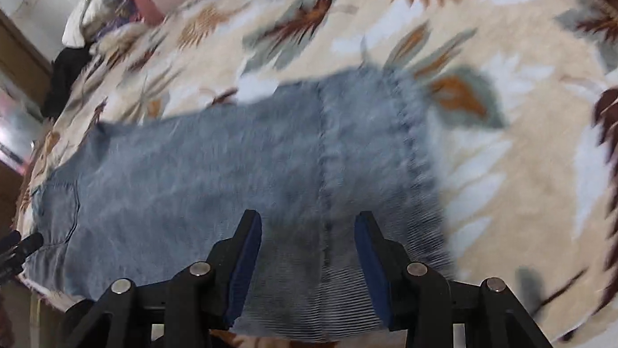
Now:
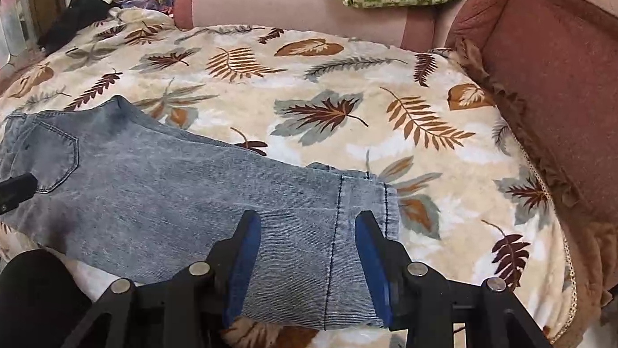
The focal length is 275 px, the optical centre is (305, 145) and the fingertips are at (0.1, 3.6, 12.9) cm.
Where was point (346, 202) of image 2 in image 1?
[333, 119]
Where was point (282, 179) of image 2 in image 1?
[240, 124]
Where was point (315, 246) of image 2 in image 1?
[298, 205]
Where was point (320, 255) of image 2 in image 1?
[306, 217]
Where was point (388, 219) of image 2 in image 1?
[406, 120]
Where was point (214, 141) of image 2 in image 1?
[181, 116]
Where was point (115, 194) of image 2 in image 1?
[104, 218]
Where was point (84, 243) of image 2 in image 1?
[96, 279]
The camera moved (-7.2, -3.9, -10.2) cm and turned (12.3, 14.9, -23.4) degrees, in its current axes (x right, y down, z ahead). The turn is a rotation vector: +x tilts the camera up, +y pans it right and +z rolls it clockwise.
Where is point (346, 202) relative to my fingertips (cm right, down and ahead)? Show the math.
In image 1: (333, 119)
Lens distortion: small
Corrected for the turn = (333, 119) rotated by (-12.3, -14.9, 23.4) degrees = (259, 176)
Disparity in x = 259 - 346 = -87 px
Pixels from centre = 259 - 305 = -46 px
Depth = (focal length × move right - pixels from centre × move ahead) / disparity = (275 × (-7.2) - (-46) × (-10.2)) / (-87) = (-1980 - 469.2) / (-87) = -2449.2 / (-87) = 28.2 cm
Right of the camera = (x - centre x) × depth / focal length = (346 - 305) × 28.2 / 275 = 4.2 cm
Down from the camera = (y - centre y) × depth / focal length = (202 - 145) × 28.2 / 275 = 5.8 cm
From the fingertips = (right, down, depth) - fingertips = (4.2, 5.8, 28.2) - (0.1, 3.6, 12.9) = (4.1, 2.2, 15.3) cm
If I closed now, would that point be between the fingertips? no
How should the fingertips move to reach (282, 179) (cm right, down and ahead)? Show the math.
In image 1: (240, 124)
Lens distortion: small
Corrected for the turn = (240, 124) rotated by (-12.3, -14.9, 23.4) degrees = (163, 141)
Disparity in x = 163 - 282 = -119 px
Pixels from centre = 163 - 305 = -142 px
Depth = (focal length × move right - pixels from centre × move ahead) / disparity = (275 × (-7.2) - (-142) × (-10.2)) / (-119) = (-1980 - 1448.4) / (-119) = -3428.4 / (-119) = 28.8 cm
Right of the camera = (x - centre x) × depth / focal length = (282 - 305) × 28.8 / 275 = -2.4 cm
Down from the camera = (y - centre y) × depth / focal length = (179 - 145) × 28.8 / 275 = 3.6 cm
From the fingertips = (right, down, depth) - fingertips = (-2.4, 3.6, 28.8) - (0.1, 3.6, 12.9) = (-2.5, 0.0, 15.9) cm
If I closed now, would that point be between the fingertips? no
